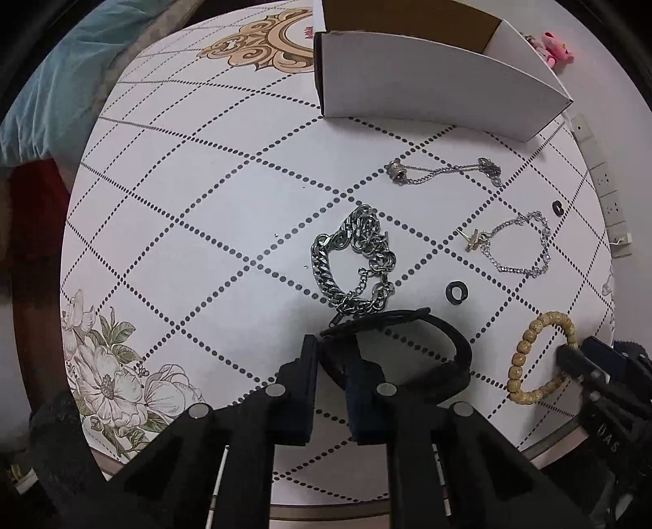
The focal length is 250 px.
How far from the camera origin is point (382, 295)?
0.430 feet

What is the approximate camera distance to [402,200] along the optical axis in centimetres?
13.7

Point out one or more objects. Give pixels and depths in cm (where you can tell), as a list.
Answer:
- table (183, 183): 14.0 cm
- black watch band (446, 366)

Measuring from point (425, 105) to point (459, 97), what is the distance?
2.4 cm

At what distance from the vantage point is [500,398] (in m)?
0.123

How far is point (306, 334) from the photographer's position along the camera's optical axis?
12.4cm

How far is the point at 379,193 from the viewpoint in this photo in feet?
0.452

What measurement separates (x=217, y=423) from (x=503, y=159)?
0.231 m

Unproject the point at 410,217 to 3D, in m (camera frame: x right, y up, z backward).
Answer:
(0.048, 0.034, -0.136)

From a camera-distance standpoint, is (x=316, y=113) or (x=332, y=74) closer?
(x=332, y=74)

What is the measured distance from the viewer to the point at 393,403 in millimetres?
72

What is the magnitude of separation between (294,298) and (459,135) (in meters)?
0.162

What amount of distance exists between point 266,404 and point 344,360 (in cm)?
5.6

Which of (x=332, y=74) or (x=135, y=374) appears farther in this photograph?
(x=135, y=374)

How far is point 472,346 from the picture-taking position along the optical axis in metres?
0.128

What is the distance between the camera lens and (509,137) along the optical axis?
0.143 metres

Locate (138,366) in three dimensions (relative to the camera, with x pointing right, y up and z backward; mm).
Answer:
(-129, -61, -127)

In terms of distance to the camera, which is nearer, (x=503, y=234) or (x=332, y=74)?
(x=332, y=74)
